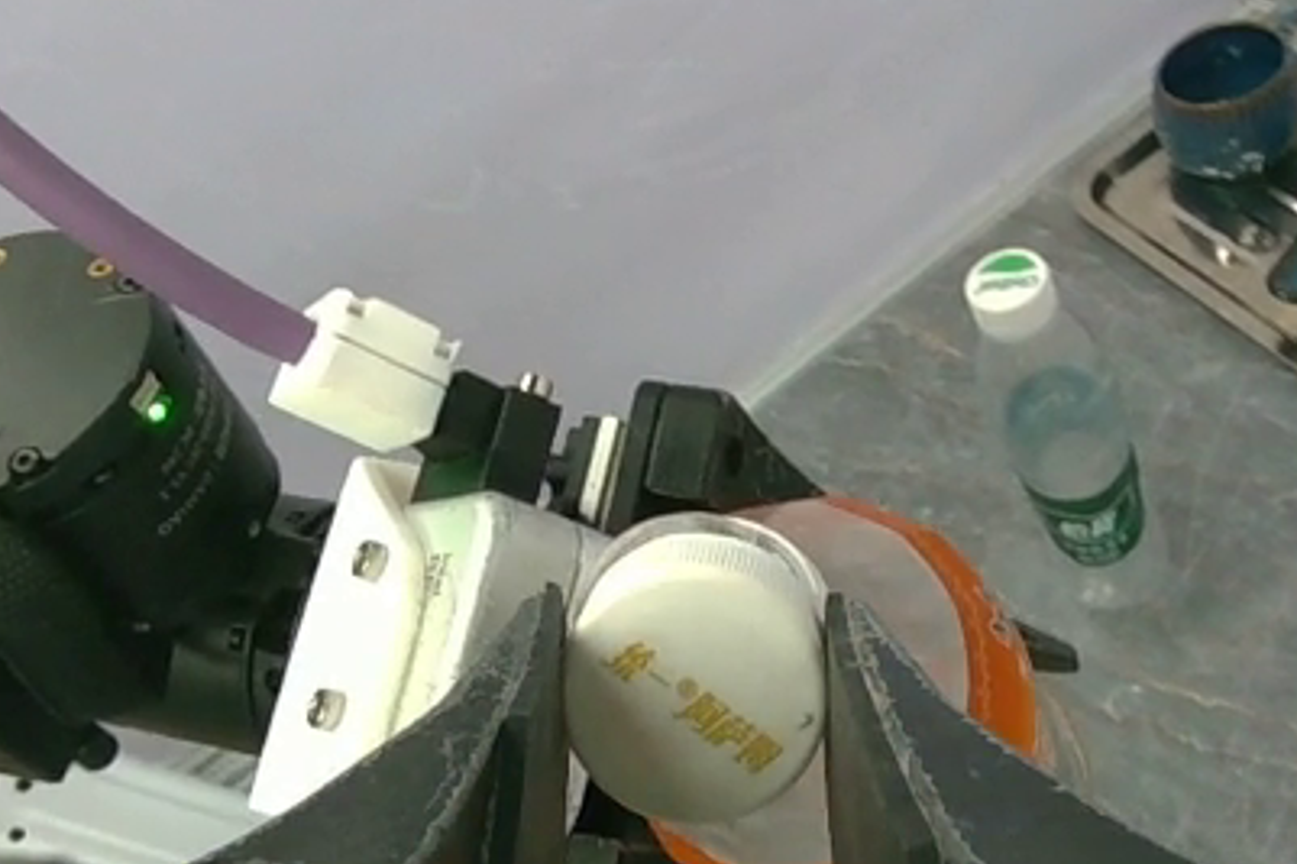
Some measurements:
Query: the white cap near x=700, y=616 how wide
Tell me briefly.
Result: roughly 2.4 cm
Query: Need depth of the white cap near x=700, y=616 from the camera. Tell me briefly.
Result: Maybe 13.1 cm.
